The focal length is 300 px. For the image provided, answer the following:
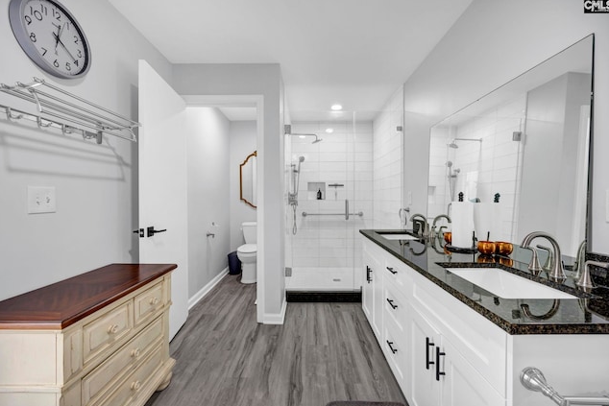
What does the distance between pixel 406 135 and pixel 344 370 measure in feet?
8.26

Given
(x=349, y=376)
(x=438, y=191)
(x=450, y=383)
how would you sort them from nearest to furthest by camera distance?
(x=450, y=383), (x=349, y=376), (x=438, y=191)

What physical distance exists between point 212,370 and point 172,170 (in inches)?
62.4

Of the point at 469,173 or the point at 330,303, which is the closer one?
the point at 469,173

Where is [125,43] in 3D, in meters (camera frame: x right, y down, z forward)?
(-1.31, -1.17, 2.17)

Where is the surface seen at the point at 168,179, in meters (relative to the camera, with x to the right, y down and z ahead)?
(-1.11, -0.19, 2.43)

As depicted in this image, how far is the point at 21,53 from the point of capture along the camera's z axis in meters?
1.39

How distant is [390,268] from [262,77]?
6.96 ft

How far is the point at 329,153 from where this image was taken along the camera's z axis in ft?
13.5

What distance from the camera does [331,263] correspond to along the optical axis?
426 centimetres

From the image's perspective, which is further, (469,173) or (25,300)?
(469,173)

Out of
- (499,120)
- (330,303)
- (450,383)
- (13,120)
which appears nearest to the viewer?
(450,383)

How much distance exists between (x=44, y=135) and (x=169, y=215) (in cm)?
105

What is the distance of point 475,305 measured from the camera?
952 mm

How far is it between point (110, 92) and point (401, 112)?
2900mm

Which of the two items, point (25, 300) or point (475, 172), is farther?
point (475, 172)

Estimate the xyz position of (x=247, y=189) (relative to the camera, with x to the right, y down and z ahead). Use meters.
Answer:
(-0.94, -0.22, 4.90)

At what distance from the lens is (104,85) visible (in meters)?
1.94

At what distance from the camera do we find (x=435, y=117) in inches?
104

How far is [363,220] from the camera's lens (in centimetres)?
417

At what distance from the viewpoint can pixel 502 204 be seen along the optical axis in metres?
1.67

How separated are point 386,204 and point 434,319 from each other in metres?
2.69

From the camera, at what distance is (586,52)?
120 centimetres
